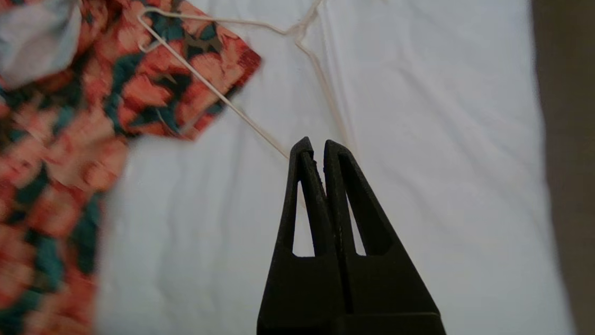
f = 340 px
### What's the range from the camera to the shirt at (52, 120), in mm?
About 451 millimeters.

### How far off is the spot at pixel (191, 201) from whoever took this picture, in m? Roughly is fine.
I'd estimate 0.38 meters.

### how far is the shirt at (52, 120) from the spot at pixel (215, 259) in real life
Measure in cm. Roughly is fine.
Around 30 centimeters, point to point.

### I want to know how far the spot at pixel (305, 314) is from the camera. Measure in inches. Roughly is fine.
Estimated at 3 inches.

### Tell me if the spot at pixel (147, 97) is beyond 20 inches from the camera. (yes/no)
No

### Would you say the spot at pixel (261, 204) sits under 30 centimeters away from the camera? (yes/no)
No

